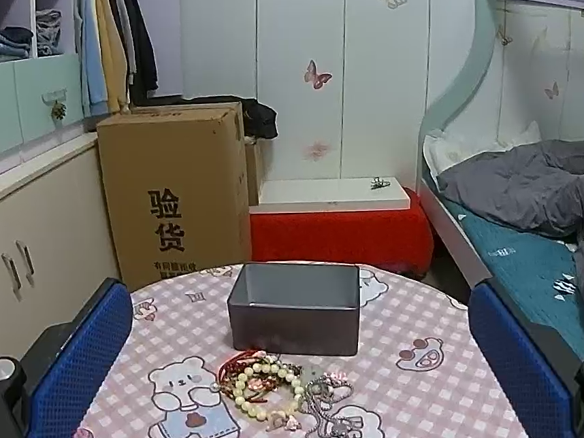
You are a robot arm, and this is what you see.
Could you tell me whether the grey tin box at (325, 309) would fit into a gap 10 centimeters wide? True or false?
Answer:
False
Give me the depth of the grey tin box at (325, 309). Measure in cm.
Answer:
41.7
